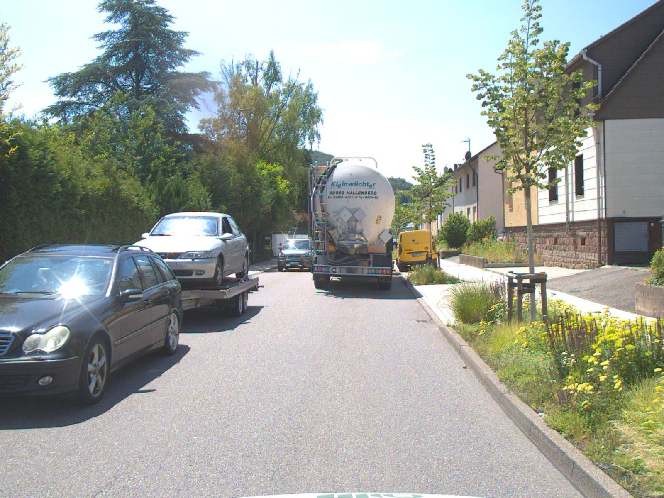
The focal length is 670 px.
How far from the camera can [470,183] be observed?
5352 cm

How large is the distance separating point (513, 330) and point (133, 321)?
471 cm

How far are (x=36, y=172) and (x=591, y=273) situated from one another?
16272 millimetres

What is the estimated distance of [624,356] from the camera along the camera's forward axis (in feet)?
18.8

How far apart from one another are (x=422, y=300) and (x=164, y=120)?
25.1 metres

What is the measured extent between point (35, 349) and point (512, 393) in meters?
4.47

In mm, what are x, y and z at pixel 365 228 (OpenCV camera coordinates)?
(960, -573, 19172)

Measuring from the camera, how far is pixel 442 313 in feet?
46.5

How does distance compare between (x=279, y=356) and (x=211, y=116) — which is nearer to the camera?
(x=279, y=356)

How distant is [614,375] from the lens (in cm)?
591

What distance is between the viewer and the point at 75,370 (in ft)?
20.4

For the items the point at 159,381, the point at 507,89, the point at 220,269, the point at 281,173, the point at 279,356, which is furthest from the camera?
the point at 281,173

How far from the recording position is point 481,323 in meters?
10.6

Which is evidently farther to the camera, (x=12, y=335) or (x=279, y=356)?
(x=279, y=356)

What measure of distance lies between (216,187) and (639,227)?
20.8 m

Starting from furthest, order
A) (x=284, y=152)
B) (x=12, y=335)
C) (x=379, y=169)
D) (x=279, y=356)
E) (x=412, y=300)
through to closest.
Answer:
(x=284, y=152), (x=379, y=169), (x=412, y=300), (x=279, y=356), (x=12, y=335)

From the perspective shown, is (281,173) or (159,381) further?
(281,173)

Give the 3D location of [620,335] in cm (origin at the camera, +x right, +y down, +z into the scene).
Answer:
(272, 78, 630)

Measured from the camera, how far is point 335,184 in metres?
19.2

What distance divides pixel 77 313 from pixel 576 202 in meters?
22.6

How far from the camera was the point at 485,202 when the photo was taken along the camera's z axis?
164 ft

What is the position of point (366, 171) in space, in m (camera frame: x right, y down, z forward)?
(0.99, -2.13, 19.30)

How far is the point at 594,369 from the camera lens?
5588 millimetres
